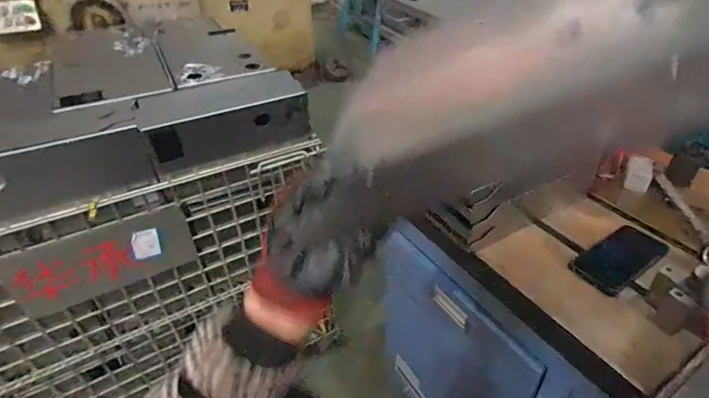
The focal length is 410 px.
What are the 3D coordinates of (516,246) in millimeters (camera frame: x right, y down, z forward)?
(268, 79, 660)

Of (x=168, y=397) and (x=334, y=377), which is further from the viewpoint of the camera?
(x=334, y=377)

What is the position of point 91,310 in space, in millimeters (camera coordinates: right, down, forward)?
(-510, 218, 843)

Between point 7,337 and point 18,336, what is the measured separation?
0.016 meters

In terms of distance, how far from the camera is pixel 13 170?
0.650 meters

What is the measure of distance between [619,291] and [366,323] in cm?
80.9

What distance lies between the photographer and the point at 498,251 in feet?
2.144

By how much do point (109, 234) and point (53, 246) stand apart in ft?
0.269

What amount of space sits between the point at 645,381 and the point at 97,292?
91.8cm

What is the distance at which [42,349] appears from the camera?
83.6 cm

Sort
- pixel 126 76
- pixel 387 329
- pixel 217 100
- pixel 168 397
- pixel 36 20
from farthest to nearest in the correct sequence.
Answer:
pixel 36 20 → pixel 387 329 → pixel 126 76 → pixel 217 100 → pixel 168 397

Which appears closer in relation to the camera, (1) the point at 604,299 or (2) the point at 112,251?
(1) the point at 604,299

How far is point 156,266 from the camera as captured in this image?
34.27 inches

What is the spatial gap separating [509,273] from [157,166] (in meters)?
0.636

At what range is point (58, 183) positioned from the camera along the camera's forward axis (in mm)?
693

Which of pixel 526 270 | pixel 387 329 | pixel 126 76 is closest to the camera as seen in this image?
pixel 526 270

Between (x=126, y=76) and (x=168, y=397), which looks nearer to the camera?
(x=168, y=397)

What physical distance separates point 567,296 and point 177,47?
3.888 feet

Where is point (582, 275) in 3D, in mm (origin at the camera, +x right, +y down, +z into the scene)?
(357, 120, 622)

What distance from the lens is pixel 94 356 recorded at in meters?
0.904

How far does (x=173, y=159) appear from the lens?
0.778 meters

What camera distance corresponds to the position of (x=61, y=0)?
2.164 metres

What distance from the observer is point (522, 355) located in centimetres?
65.6
